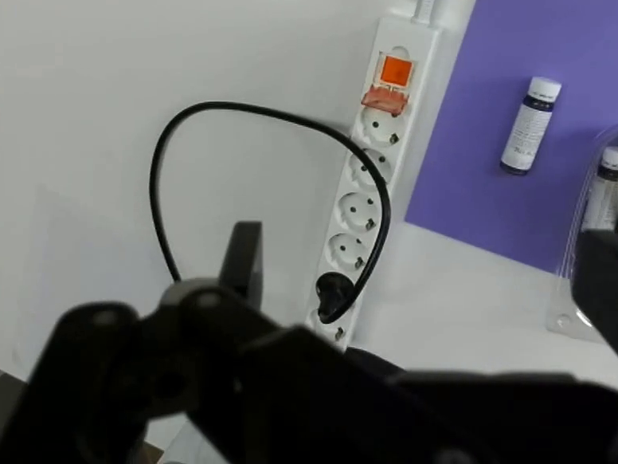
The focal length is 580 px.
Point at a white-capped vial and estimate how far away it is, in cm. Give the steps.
Position in the image: (541, 96)
Edge pixels: (511, 173), (547, 79)
Apparent span = sqrt((547 - 511)^2 + (173 - 79)^2) = 101 px
Real span ≈ 7.9 cm
Depth = focal length * real span / apparent span = 580 * 7.9 / 101 = 45.4 cm
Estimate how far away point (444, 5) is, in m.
0.473
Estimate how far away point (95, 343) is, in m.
0.100
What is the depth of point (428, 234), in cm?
54.7
